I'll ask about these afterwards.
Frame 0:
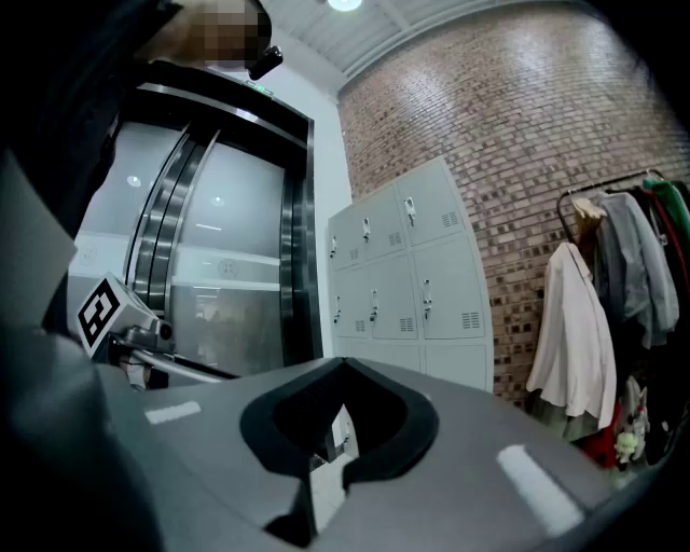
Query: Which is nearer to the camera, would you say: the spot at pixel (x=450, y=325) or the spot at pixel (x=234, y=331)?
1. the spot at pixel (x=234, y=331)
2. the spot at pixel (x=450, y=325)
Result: 2
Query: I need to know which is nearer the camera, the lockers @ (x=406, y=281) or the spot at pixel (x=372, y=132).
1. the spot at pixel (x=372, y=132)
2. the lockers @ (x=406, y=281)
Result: 2
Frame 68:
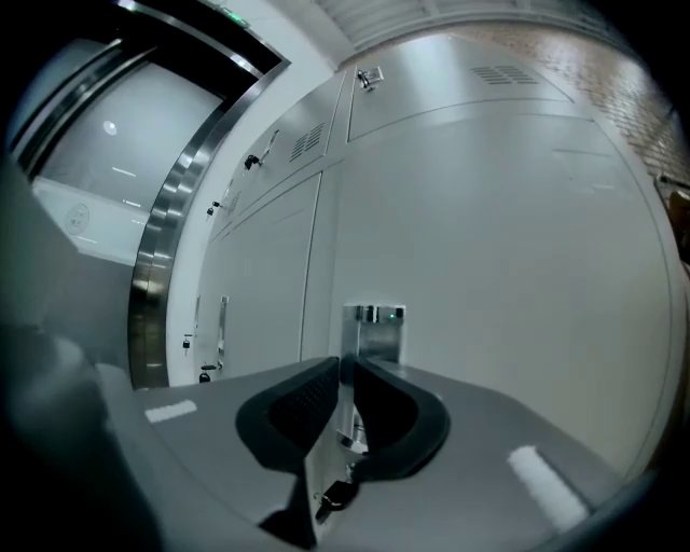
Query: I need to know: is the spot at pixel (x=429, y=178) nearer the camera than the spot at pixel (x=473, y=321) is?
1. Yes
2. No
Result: 2
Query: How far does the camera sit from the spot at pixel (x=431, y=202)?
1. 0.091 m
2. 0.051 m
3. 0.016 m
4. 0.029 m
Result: 1
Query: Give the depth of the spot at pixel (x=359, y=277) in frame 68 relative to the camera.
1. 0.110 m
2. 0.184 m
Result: 1
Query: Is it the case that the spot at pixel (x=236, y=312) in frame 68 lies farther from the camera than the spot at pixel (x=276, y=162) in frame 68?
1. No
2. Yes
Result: 1
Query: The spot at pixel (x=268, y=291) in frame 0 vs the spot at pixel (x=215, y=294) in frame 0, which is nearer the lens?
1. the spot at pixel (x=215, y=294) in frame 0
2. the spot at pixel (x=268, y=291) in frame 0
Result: 1
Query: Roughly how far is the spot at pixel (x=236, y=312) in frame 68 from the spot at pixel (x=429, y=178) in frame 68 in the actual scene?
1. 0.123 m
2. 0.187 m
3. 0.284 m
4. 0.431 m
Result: 3
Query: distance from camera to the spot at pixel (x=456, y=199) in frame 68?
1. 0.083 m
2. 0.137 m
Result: 1
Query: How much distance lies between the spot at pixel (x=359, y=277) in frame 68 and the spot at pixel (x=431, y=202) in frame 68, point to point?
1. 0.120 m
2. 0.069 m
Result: 2
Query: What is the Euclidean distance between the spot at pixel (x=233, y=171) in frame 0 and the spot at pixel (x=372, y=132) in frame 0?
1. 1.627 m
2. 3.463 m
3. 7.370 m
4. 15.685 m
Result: 1
